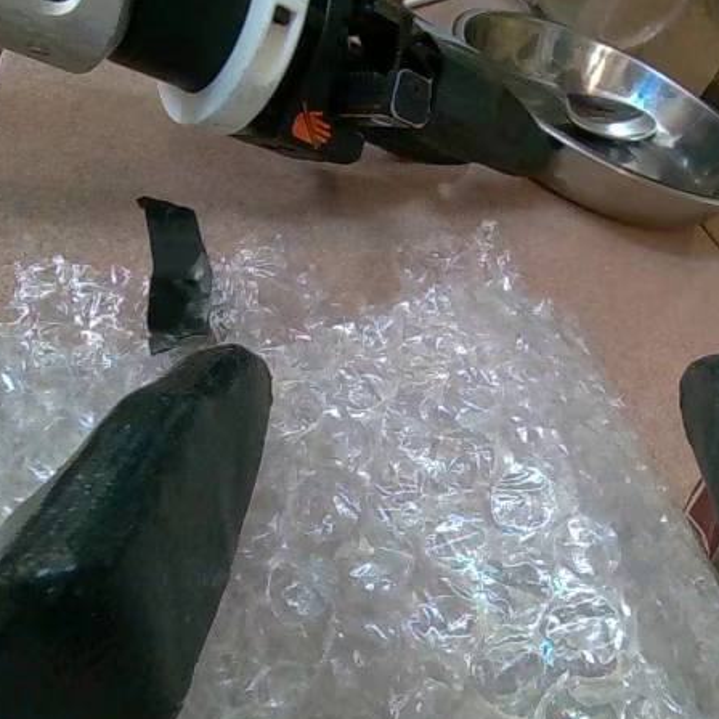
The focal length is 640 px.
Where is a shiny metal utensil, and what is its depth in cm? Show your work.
Position in the image: (609, 117)
Edge pixels: (565, 102), (654, 134)
Apparent size = sqrt((654 - 565)^2 + (134 - 102)^2) = 95 px
Physical size ≈ 5.1 cm
Distance from the camera = focal length * physical size / apparent size = 640 * 5.1 / 95 = 34.4 cm
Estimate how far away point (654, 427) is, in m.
0.189
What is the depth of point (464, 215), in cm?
24.0
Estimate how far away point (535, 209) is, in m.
0.264
